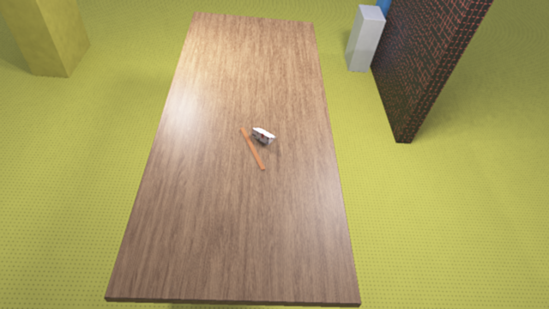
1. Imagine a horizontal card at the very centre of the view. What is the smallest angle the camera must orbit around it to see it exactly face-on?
around 42 deg
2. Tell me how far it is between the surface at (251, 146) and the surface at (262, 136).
around 48 millimeters
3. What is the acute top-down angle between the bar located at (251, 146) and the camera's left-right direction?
around 66 deg
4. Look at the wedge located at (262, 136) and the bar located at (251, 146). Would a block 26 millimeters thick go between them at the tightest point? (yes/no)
no
